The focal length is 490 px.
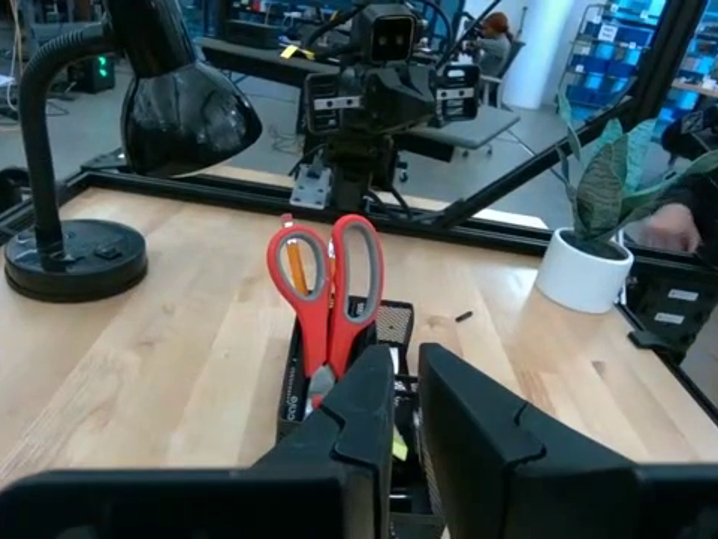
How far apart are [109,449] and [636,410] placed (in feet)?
1.424

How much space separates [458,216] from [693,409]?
1.182 ft

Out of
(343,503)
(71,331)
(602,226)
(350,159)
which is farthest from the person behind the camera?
(350,159)

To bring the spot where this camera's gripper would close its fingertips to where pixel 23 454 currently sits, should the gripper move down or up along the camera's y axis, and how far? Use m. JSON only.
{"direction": "down", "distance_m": 0.097}

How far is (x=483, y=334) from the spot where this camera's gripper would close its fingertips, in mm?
420

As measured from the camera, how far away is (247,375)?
1.307ft

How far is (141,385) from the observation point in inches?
14.48

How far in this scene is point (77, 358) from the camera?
1.252ft

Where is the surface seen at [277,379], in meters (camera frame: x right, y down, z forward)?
(-0.068, 0.091, 0.399)

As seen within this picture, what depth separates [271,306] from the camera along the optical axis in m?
0.490

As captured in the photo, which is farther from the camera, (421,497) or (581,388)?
(581,388)

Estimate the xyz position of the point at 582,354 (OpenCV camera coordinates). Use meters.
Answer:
(0.235, 0.089, 0.508)

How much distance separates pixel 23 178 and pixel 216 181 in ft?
0.790

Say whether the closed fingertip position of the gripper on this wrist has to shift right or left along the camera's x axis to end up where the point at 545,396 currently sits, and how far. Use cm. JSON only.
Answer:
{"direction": "right", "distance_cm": 15.8}

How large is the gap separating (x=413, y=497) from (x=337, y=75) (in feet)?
1.284

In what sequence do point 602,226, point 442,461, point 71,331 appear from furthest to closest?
point 602,226
point 71,331
point 442,461

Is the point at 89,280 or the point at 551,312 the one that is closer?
the point at 89,280

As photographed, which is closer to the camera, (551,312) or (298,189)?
(551,312)

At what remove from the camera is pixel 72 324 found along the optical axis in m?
0.417

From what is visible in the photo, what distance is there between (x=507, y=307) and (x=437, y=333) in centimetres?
11.7

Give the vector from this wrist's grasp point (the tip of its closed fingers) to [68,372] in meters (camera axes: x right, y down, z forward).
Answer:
(-0.233, 0.059, 0.258)

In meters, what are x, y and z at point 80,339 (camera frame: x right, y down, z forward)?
(-0.234, 0.058, 0.401)

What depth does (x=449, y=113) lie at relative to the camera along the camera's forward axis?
1.708 feet

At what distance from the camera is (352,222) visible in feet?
0.991

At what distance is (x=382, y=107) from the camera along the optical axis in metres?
0.473

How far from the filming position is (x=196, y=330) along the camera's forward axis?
437 millimetres

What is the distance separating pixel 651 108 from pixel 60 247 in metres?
0.692
